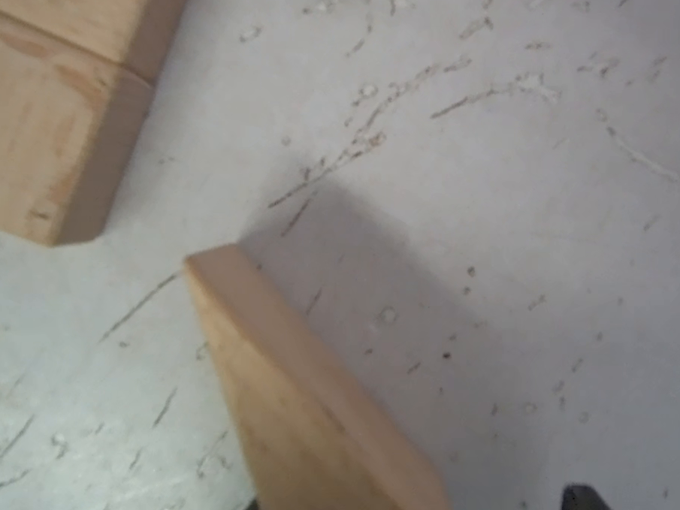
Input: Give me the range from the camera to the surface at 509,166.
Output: 99 mm
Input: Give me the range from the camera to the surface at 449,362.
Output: 102 mm
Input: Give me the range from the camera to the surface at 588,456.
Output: 103 mm
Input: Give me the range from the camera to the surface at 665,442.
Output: 102 mm
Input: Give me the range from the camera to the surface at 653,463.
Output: 103 mm
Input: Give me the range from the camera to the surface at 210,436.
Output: 105 mm
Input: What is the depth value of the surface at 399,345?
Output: 102 mm
